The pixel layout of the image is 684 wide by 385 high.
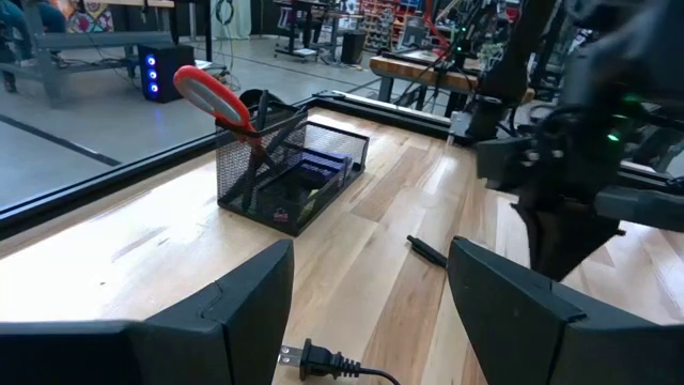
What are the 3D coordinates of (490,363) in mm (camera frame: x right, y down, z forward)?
(35, 40, 82)

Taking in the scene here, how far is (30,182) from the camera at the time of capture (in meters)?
1.724

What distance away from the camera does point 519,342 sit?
71mm

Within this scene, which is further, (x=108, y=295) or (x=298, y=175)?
(x=298, y=175)

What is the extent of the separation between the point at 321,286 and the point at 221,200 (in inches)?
6.21

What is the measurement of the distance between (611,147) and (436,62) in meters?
1.605

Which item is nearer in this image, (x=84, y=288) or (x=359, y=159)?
(x=84, y=288)

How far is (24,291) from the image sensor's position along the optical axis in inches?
9.87

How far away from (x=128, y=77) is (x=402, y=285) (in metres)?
4.062

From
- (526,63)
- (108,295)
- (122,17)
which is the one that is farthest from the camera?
(122,17)

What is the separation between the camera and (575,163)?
0.246 metres

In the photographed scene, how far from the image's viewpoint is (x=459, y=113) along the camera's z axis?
0.775 meters

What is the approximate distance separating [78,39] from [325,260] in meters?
3.326

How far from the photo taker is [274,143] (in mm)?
365

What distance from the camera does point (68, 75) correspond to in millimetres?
3280

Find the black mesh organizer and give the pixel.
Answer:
[289,175]

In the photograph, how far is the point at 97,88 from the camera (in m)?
3.115

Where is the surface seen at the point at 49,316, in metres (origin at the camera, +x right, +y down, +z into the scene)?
(-0.203, 0.083, 0.236)
